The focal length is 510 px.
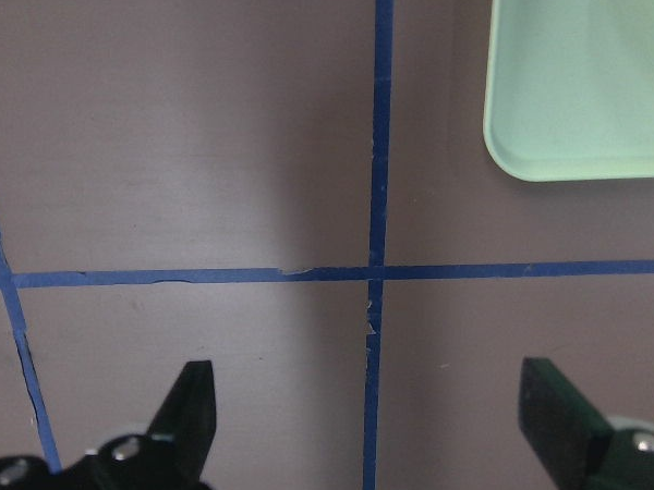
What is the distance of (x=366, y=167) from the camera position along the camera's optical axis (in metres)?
0.309

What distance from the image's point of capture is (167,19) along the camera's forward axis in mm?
278

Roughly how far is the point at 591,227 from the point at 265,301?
21.6 cm

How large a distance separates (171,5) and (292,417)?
0.280 metres

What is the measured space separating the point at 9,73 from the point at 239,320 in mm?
198

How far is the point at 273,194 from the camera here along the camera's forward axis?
314 mm

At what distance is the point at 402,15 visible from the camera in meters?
0.280

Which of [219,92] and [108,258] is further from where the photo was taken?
[108,258]

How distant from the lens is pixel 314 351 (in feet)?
1.160

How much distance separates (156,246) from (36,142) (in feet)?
0.298

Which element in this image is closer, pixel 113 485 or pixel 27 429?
pixel 113 485

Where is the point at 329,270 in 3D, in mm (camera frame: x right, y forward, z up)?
(2, 332, -17)

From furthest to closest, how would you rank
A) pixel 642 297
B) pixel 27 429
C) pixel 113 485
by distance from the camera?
1. pixel 27 429
2. pixel 642 297
3. pixel 113 485

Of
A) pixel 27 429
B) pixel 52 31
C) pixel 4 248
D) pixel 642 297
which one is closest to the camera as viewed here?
pixel 52 31

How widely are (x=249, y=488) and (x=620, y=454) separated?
0.355 m

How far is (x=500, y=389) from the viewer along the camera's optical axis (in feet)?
1.211

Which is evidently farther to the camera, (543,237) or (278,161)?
(543,237)

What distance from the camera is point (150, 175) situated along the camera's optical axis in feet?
1.010

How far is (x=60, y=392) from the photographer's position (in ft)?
1.183

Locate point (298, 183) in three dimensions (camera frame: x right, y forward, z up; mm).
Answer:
(-18, 311, 38)

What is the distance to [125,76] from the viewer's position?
0.944ft

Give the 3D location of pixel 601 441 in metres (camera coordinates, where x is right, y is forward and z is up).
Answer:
(0.057, 0.105, -0.041)

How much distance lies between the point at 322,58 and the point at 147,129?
0.109 m
